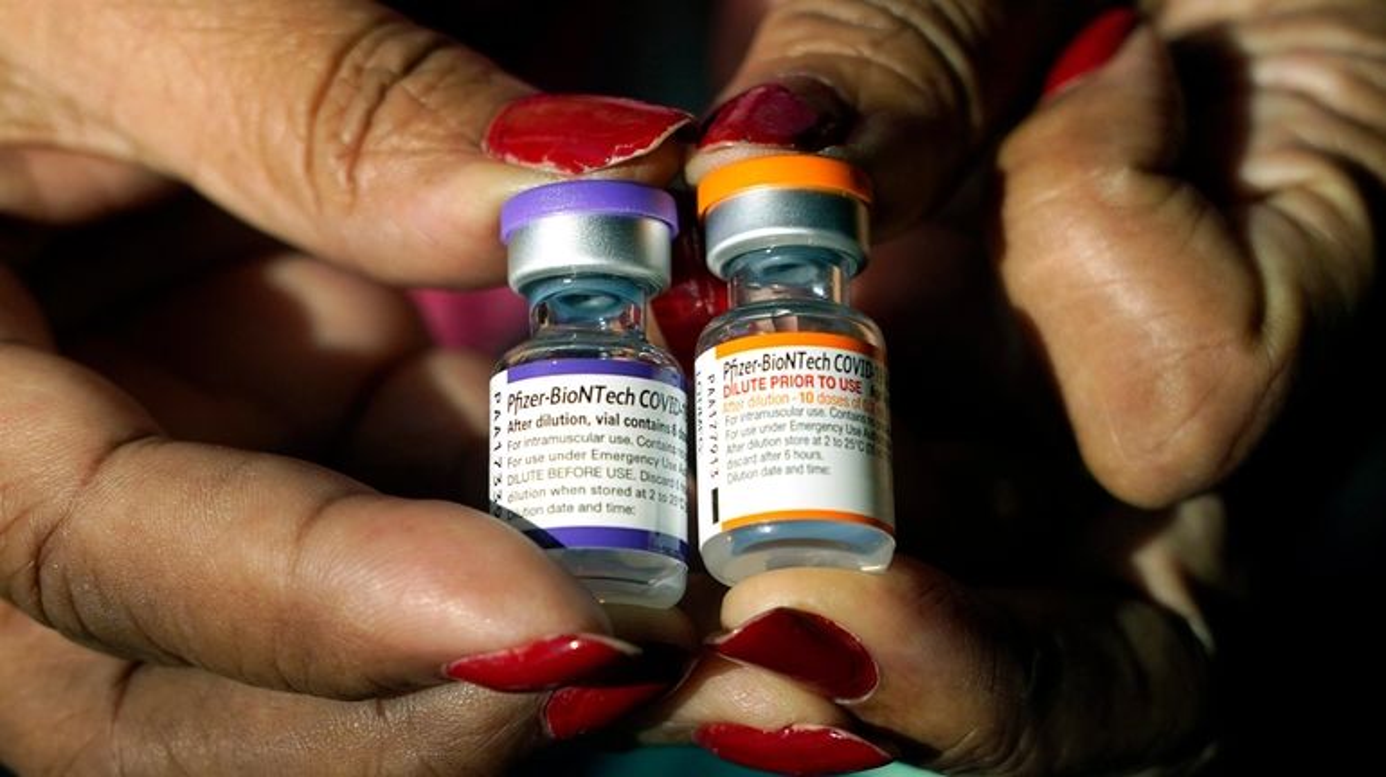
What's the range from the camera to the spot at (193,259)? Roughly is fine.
I'd estimate 27 cm.
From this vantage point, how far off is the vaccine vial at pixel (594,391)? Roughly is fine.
Maybe 20 cm.
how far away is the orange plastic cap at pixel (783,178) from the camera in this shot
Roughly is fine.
21 cm.
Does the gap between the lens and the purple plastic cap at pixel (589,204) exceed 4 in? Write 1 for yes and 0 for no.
1
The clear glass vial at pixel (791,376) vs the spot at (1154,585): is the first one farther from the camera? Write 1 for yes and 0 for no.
0
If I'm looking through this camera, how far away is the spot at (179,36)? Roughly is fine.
Approximately 23 cm.
